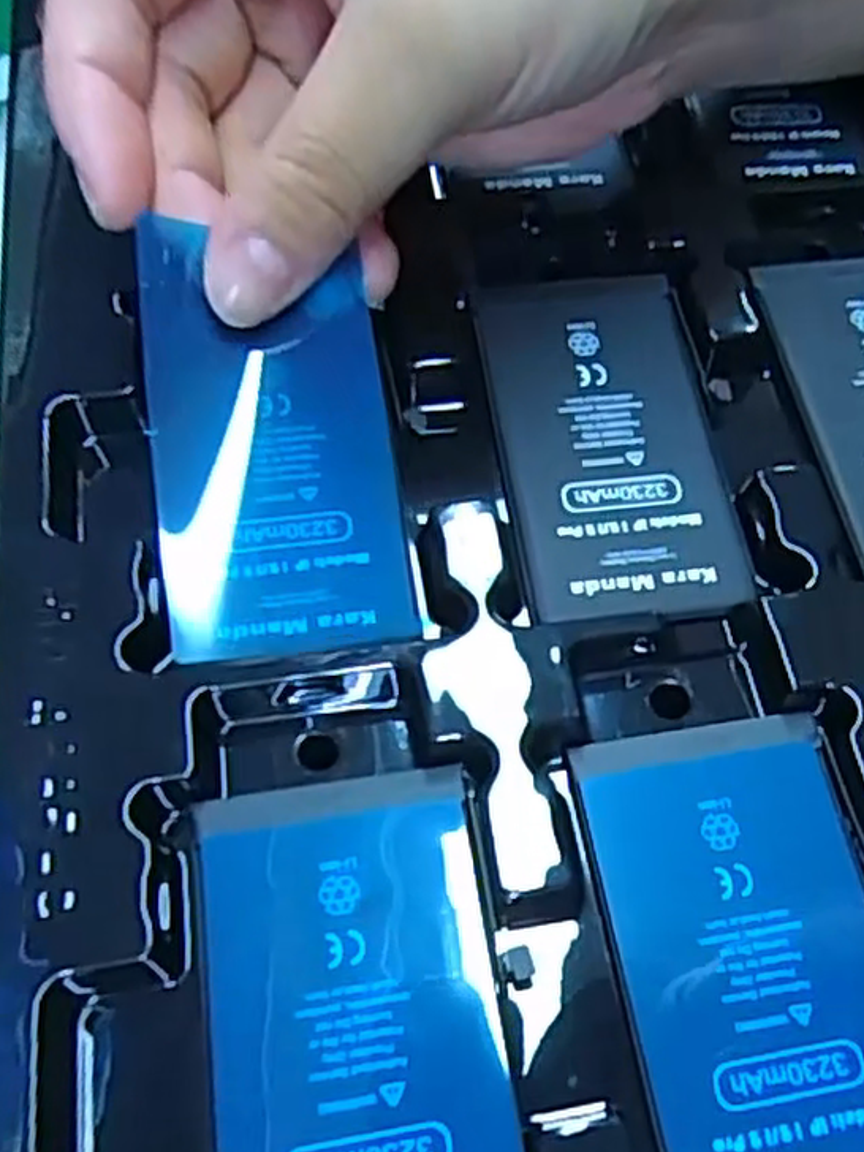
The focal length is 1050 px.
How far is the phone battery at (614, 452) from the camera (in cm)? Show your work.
Endpoints: (580, 282), (647, 618)
Real size ≈ 6.8 cm
Size in pixels = √((647 − 580)² + (618 − 282)²) = 343 px
Depth = focal length × real size ÷ size in pixels = 1050 × 6.8 ÷ 343 = 20.8 cm
